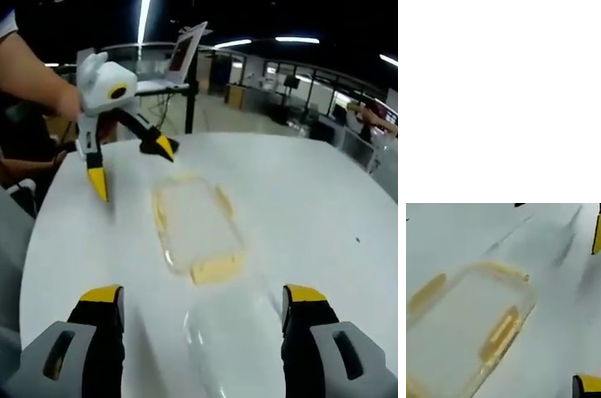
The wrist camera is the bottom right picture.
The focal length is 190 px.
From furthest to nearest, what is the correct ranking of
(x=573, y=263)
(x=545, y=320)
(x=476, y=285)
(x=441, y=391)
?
(x=573, y=263) > (x=476, y=285) > (x=545, y=320) > (x=441, y=391)

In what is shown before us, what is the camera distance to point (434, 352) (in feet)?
0.582

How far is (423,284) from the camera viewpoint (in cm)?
24.1

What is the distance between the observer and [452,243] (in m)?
0.312

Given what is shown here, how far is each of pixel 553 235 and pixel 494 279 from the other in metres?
0.167

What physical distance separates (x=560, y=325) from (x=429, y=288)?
148 millimetres

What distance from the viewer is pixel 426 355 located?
0.174 metres

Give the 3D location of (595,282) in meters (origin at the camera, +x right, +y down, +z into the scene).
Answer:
(0.132, -0.025, 0.252)

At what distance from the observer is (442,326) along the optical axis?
7.82 inches

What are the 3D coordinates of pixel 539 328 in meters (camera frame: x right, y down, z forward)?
(0.038, 0.030, 0.201)

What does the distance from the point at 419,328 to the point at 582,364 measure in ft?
0.576

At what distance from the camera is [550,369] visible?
170 millimetres

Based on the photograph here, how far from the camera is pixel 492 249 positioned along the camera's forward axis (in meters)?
0.298

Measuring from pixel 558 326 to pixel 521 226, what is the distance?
230 mm

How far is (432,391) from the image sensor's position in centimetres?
15.1

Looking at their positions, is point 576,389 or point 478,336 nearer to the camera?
point 576,389

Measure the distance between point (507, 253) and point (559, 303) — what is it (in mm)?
120

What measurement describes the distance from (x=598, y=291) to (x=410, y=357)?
0.244 metres

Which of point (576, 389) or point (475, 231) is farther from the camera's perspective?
point (475, 231)

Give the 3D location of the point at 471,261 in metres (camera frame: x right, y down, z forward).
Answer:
(-0.047, -0.058, 0.276)

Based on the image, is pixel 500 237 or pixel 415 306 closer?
pixel 415 306

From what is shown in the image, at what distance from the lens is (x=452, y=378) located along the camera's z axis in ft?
0.529

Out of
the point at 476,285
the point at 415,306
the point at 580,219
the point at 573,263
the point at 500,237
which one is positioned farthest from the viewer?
the point at 580,219
